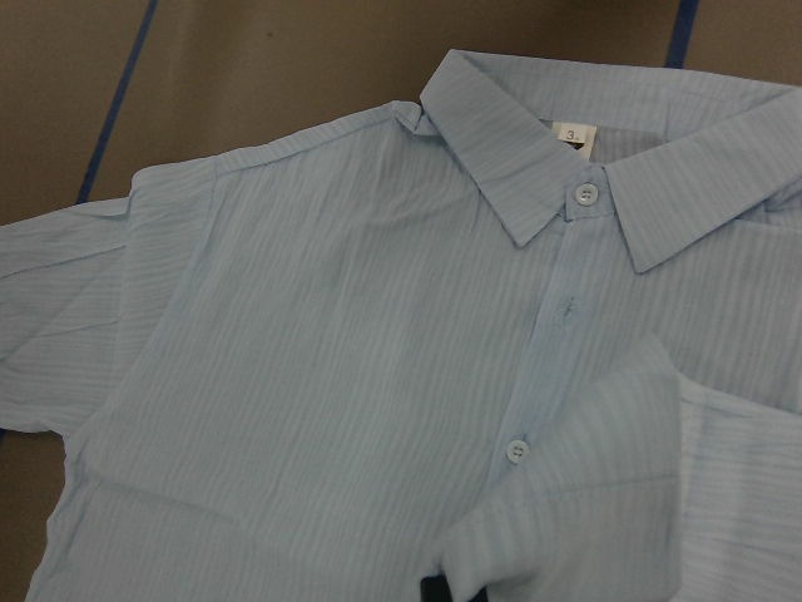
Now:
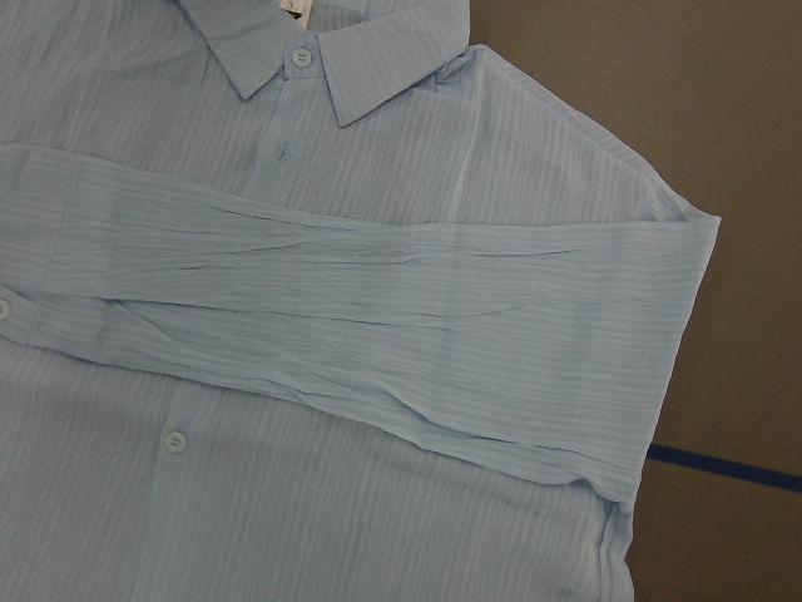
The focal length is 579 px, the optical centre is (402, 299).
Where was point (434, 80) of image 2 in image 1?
[763, 208]
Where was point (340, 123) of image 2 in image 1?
[637, 269]
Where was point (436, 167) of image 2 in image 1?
[774, 322]
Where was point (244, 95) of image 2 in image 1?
[520, 242]
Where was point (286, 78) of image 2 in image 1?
[568, 219]
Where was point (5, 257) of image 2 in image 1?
[282, 422]
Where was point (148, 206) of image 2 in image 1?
[418, 370]
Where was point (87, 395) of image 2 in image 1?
[356, 583]
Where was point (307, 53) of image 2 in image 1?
[593, 188]
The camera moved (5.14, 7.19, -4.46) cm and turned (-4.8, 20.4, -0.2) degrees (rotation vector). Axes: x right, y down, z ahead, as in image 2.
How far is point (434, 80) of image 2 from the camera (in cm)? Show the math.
In image 1: (763, 208)
Lens distortion: small
Corrected for the turn = (763, 208) rotated by (4.8, -20.4, 0.2) degrees = (524, 174)
Shift in y = 174 - 80 = 94 px
Pixels from centre = 174 - 299 = -125 px
Depth = (focal length × move down - pixels from centre × move ahead) / shift = (579 × 7.19 - (-125) × (-4.46)) / 94 = (4163.01 - 557.5) / 94 = 3605.51 / 94 = 38.4 cm
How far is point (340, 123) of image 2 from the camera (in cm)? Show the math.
In image 1: (637, 269)
Lens distortion: small
Corrected for the turn = (637, 269) rotated by (4.8, -20.4, 0.2) degrees = (420, 224)
Shift in y = 224 - 123 = 101 px
Pixels from centre = 224 - 299 = -75 px
Depth = (focal length × move down - pixels from centre × move ahead) / shift = (579 × 7.19 - (-75) × (-4.46)) / 101 = (4163.01 - 334.5) / 101 = 3828.51 / 101 = 37.9 cm
